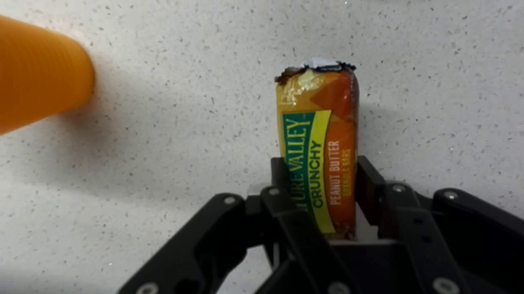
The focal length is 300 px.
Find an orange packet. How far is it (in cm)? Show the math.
Position in the image: (315, 122)
Opposite edges: (280, 149), (357, 149)
Size in pixels = 357 - 280 = 77 px
True size ≈ 3.8 cm
Depth = focal length · true size / size in pixels = 300 · 3.8 / 77 = 14.8 cm
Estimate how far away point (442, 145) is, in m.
0.225
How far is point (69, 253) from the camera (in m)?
0.270
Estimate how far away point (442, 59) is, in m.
0.210
